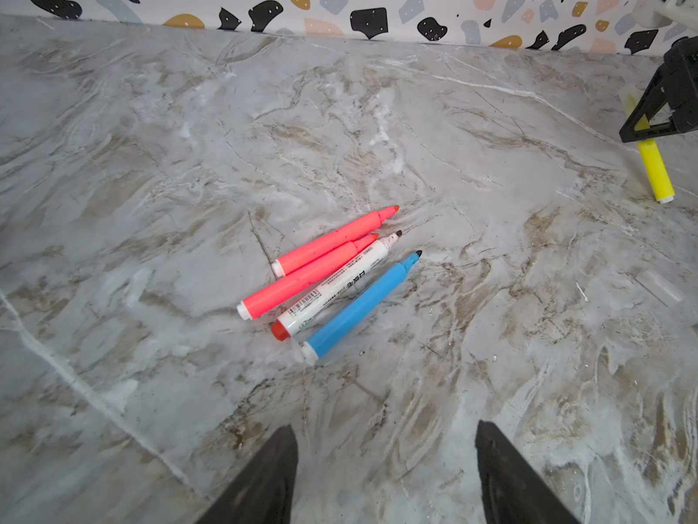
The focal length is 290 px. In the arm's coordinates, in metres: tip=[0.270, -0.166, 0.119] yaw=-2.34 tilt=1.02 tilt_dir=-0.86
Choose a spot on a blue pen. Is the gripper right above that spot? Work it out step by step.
Blue pen: pixel (334, 330)
Spot straight below the gripper: (364, 451)
Gap right in the picture ≈ -0.025 m
Gap up in the picture ≈ 0.069 m
Picture right, in the arm's axes = (cos(yaw), sin(yaw)) = (cos(-2.34), sin(-2.34)) = (-0.696, -0.718)
Picture up, in the arm's axes = (-sin(yaw), cos(yaw)) = (0.718, -0.696)
Move = gap right · picture right + gap up · picture up = -0.025 · (-0.696, -0.718) + 0.069 · (0.718, -0.696) = (0.067, -0.030) m
Goal = tip + move = (0.270, -0.166) + (0.067, -0.030) = (0.337, -0.196) m
Distance to move = √(0.067² + (-0.030)²) = 0.073 m
Lined up (within 0.02 m)? 0.073 ≥ 0.02, so no
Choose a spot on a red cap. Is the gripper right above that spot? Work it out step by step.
Red cap: pixel (278, 330)
Spot straight below the gripper: (364, 451)
Gap right in the picture ≈ -0.062 m
Gap up in the picture ≈ 0.067 m
Picture right, in the arm's axes = (cos(yaw), sin(yaw)) = (cos(-2.34), sin(-2.34)) = (-0.696, -0.718)
Picture up, in the arm's axes = (-sin(yaw), cos(yaw)) = (0.718, -0.696)
Move = gap right · picture right + gap up · picture up = -0.062 · (-0.696, -0.718) + 0.067 · (0.718, -0.696) = (0.091, -0.002) m
Goal = tip + move = (0.270, -0.166) + (0.091, -0.002) = (0.361, -0.168) m
Distance to move = √(0.091² + (-0.002)²) = 0.091 m
Lined up (within 0.02 m)? 0.091 ≥ 0.02, so no
